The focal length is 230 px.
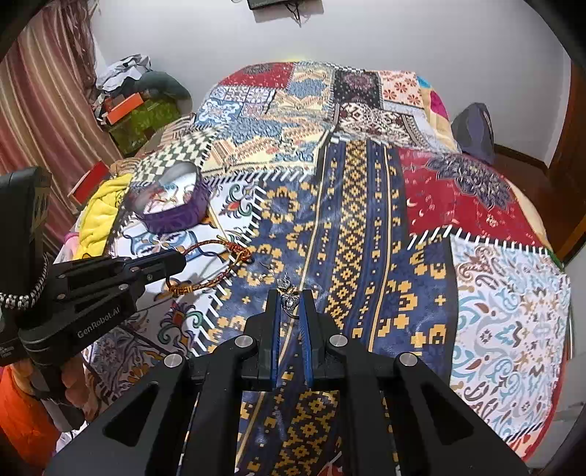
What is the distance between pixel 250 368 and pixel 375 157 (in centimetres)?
23.3

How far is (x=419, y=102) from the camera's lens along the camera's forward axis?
47.5 cm

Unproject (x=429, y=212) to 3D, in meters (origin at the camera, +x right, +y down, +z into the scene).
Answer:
(0.120, -0.025, 0.161)

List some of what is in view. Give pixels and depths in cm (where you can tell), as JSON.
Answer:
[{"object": "dark bag", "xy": [474, 128]}, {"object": "small silver charm", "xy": [284, 283], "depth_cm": 18.7}, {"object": "bracelet", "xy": [205, 284]}, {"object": "tin", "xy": [180, 216], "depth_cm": 22.7}, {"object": "clear stone", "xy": [291, 303]}, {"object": "bedspread", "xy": [366, 220], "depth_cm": 20.2}]

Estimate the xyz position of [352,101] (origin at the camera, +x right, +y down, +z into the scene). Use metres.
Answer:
(0.175, -0.369, 0.495)

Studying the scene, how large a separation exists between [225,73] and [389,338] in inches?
67.77

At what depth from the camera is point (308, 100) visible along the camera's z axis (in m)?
0.526

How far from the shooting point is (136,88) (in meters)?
1.029

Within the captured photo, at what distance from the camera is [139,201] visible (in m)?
0.249

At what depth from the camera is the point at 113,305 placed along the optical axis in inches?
3.78

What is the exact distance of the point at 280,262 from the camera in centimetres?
19.8

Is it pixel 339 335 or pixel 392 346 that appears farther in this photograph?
pixel 392 346

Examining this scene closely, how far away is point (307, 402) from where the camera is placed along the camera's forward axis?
0.116 meters

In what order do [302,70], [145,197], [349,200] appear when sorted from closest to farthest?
[349,200] → [145,197] → [302,70]

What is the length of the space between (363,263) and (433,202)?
8.5 cm

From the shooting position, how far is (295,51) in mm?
1019

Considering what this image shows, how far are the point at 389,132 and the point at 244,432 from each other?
1.844 feet

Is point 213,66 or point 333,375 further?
point 213,66
